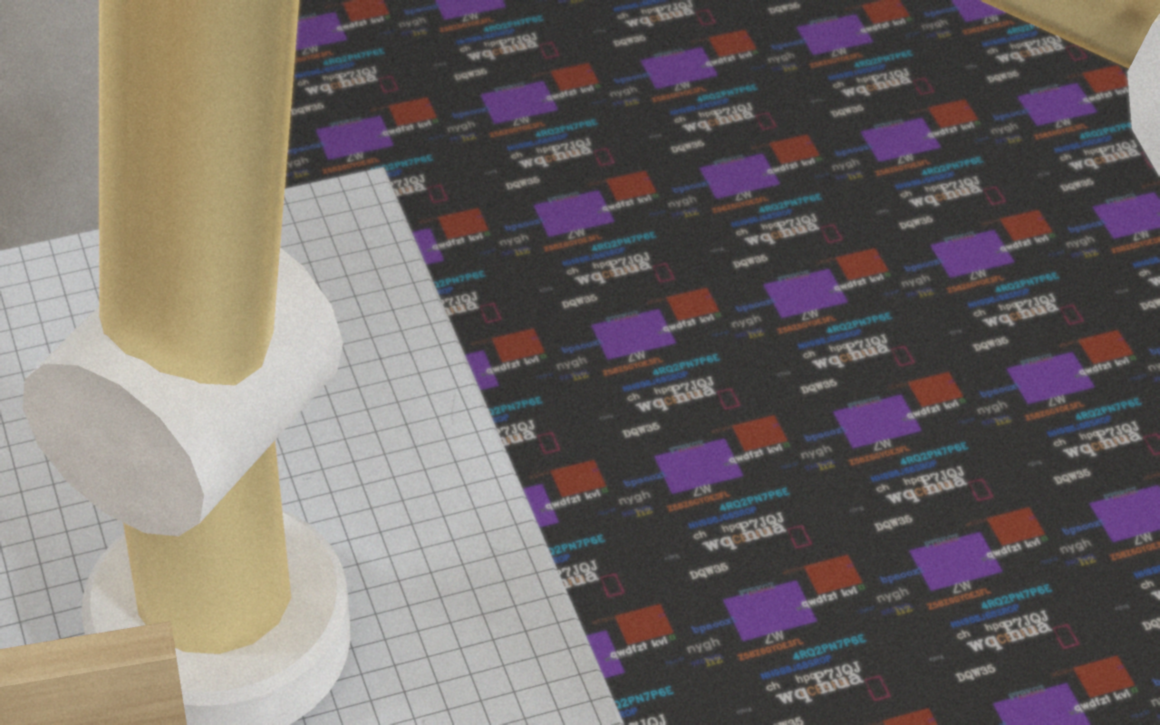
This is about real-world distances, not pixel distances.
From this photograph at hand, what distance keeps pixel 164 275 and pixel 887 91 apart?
1643 millimetres

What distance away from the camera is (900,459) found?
7.289 ft

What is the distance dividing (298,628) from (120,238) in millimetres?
238

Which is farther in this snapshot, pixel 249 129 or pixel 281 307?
pixel 281 307

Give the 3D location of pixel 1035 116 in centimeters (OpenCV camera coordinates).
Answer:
(41.5, -22.4, 251.2)

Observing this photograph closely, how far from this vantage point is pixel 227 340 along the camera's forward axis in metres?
0.998

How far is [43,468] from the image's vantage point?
124.5 cm

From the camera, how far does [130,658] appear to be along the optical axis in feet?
2.657

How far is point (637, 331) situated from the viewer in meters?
2.318

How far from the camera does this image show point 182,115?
902 mm

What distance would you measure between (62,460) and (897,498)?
1227mm

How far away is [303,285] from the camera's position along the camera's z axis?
1.049 meters

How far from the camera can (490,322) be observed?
7.622 feet

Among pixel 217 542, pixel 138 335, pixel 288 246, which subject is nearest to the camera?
pixel 138 335

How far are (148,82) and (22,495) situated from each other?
38.7 centimetres

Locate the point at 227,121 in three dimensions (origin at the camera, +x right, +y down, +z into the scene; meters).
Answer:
(-0.116, -0.079, 0.908)

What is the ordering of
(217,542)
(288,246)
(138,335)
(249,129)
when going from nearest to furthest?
(249,129) < (138,335) < (217,542) < (288,246)

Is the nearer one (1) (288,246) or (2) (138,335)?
(2) (138,335)

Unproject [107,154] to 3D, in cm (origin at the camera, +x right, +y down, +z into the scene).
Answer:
(-16.1, -7.1, 94.0)

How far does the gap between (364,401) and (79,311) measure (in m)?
0.150

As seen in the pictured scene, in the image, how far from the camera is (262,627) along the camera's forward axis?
3.715ft
